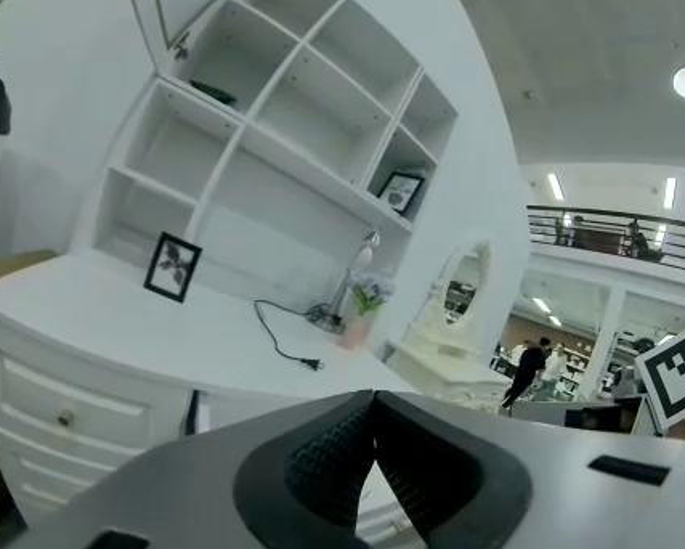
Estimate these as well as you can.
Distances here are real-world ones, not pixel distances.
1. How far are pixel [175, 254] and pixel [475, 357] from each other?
About 1872 mm apart.
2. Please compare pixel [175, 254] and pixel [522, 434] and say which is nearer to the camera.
Closer: pixel [522, 434]
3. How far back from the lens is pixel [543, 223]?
It's about 3589 mm away.
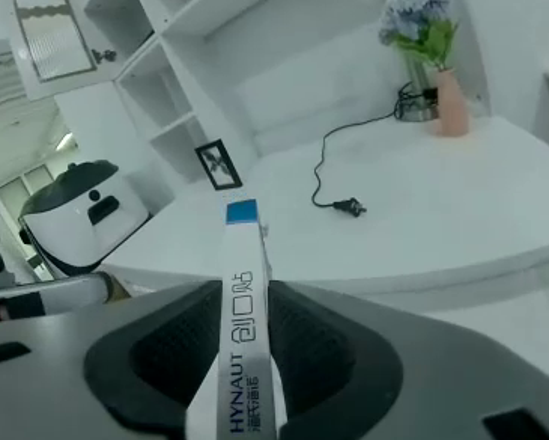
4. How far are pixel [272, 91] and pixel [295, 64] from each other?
About 120 mm apart.
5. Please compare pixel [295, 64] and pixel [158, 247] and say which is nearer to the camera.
Closer: pixel [158, 247]
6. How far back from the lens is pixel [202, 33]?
It's about 576 mm away.
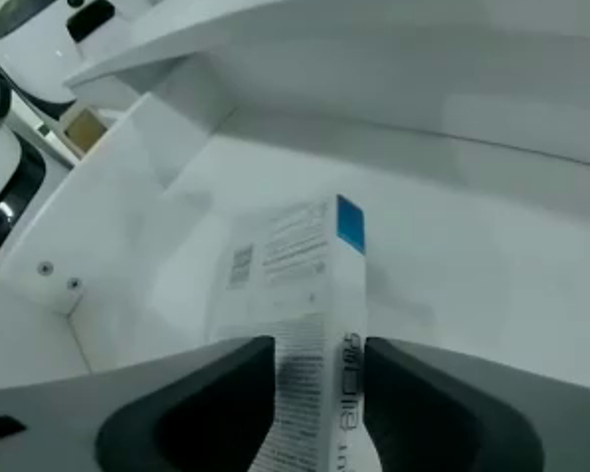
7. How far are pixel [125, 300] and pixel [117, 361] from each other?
About 51 mm apart.
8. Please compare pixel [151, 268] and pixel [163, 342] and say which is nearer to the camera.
Closer: pixel [163, 342]
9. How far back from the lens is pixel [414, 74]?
It's about 150 mm away.
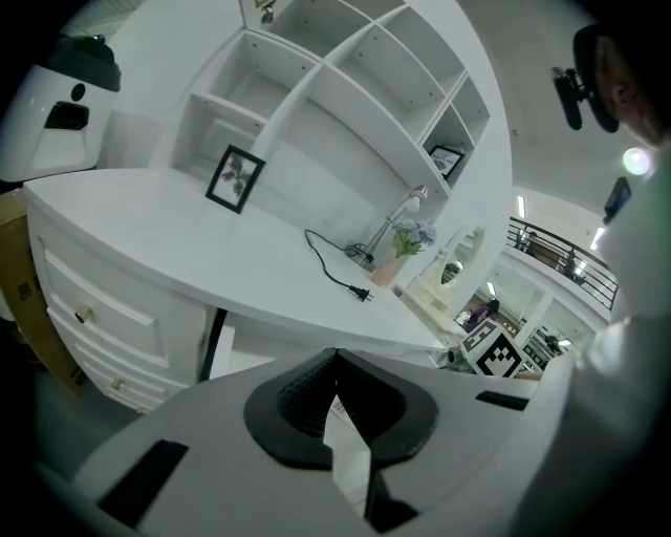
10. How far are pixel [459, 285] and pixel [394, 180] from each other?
About 1299 mm apart.
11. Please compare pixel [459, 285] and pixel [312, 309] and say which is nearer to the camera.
Closer: pixel [312, 309]
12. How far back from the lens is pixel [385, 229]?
It's about 690 mm away.
